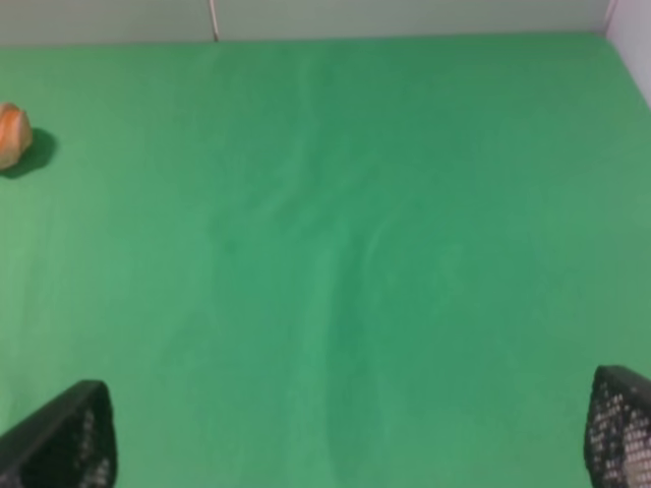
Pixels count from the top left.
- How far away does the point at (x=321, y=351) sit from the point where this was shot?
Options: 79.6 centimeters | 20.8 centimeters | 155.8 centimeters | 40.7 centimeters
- 40.7 centimeters
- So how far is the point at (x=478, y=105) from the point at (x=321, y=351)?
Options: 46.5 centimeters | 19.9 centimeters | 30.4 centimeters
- 30.4 centimeters
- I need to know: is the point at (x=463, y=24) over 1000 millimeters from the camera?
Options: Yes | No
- No
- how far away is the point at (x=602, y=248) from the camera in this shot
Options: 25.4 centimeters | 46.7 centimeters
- 46.7 centimeters
